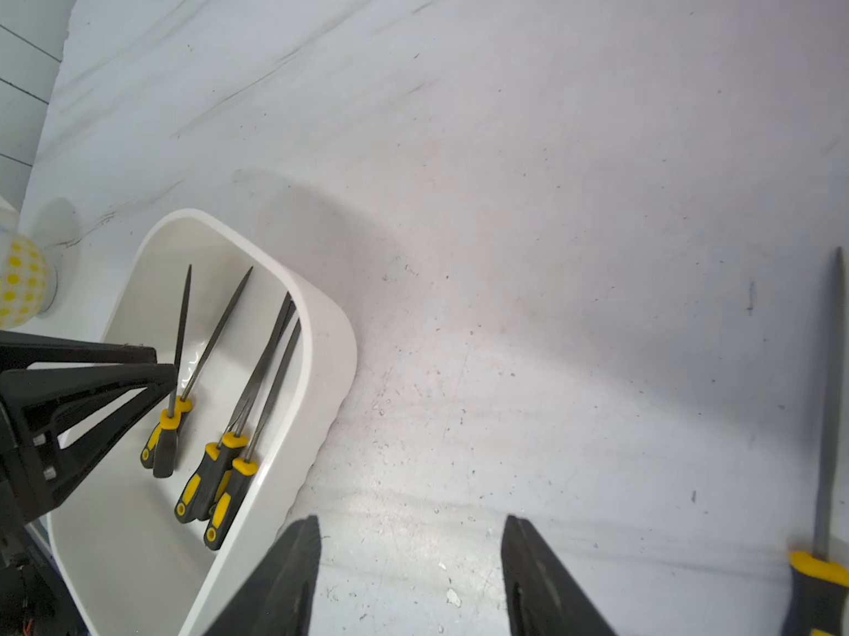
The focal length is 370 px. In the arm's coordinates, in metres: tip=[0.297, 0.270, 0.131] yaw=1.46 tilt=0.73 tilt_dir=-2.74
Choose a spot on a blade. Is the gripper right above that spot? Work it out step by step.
Blade: at (835, 341)
Where the gripper would land: (500, 462)
Gap right in the picture: about 0.140 m
Gap up in the picture: about 0.055 m
Picture right, in the arm's axes = (cos(yaw), sin(yaw)) = (cos(1.46), sin(1.46)) = (0.111, 0.994)
Picture up, in the arm's axes = (-sin(yaw), cos(yaw)) = (-0.994, 0.111)
Move = gap right * picture right + gap up * picture up = 0.140 * (0.111, 0.994) + 0.055 * (-0.994, 0.111) = (-0.039, 0.145) m
Target = tip + move = (0.297, 0.270) + (-0.039, 0.145) = (0.258, 0.415) m
Length of the move = sqrt((-0.039)^2 + 0.145^2) = 0.150 m
Lined up (within 0.02 m)? 0.150 >= 0.02, so no
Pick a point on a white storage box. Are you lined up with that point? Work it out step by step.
White storage box: at (150, 586)
Where the gripper would land: (500, 462)
Gap right in the picture: about -0.241 m
Gap up in the picture: about -0.093 m
Picture right, in the arm's axes = (cos(yaw), sin(yaw)) = (cos(1.46), sin(1.46)) = (0.111, 0.994)
Picture up, in the arm's axes = (-sin(yaw), cos(yaw)) = (-0.994, 0.111)
Move = gap right * picture right + gap up * picture up = -0.241 * (0.111, 0.994) + (-0.093) * (-0.994, 0.111) = (0.066, -0.250) m
Target = tip + move = (0.297, 0.270) + (0.066, -0.250) = (0.363, 0.020) m
Length of the move = sqrt(0.066^2 + (-0.250)^2) = 0.259 m
Lined up (within 0.02 m)? 0.259 >= 0.02, so no
